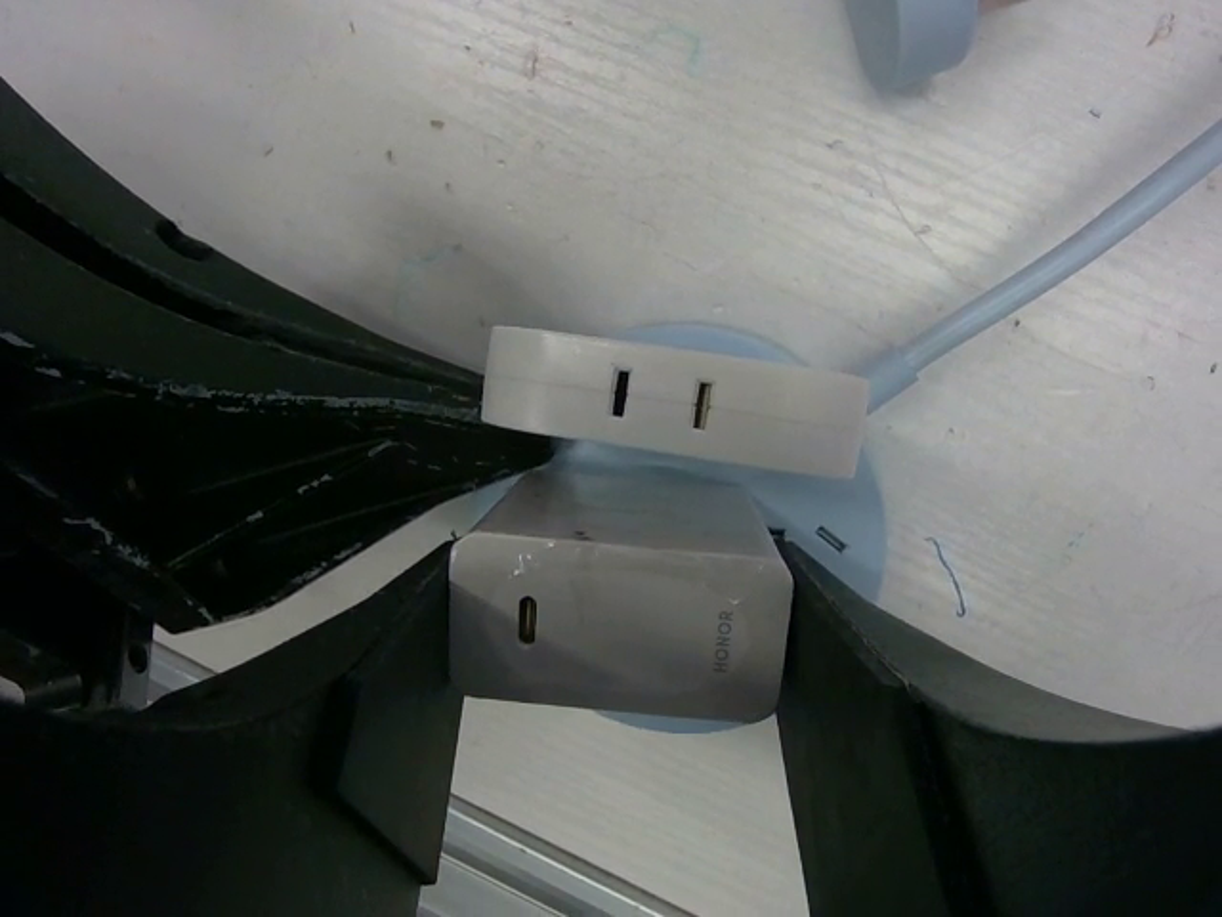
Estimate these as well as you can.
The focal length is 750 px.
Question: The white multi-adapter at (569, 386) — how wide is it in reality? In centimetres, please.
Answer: 1.6 cm

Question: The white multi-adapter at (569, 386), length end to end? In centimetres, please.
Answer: 6.0 cm

